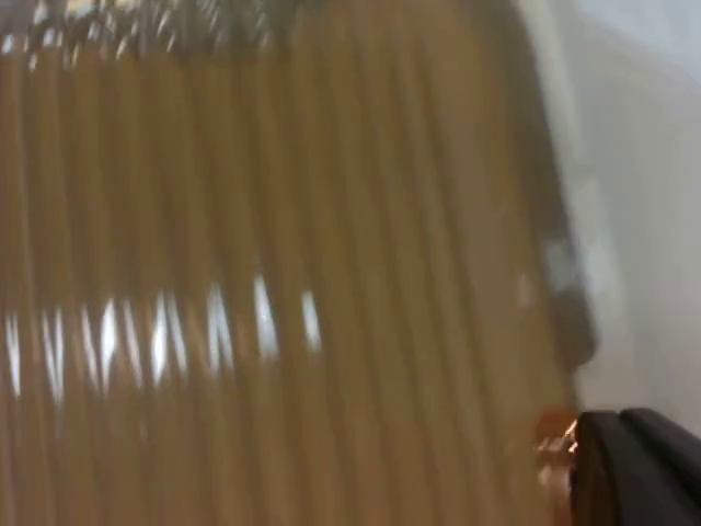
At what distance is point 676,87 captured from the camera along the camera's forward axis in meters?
0.246

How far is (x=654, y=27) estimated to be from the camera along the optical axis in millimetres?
255
